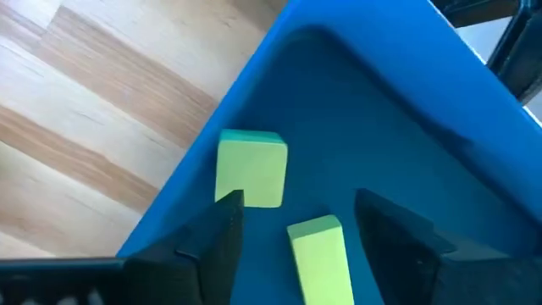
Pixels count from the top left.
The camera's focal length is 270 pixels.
How far is it from the fingertips to the cube?
=> 26 mm
In the direction the gripper is pointing, how far off is the bar?
=> 26 mm
Is the bar right of the gripper or left of it?
=> right
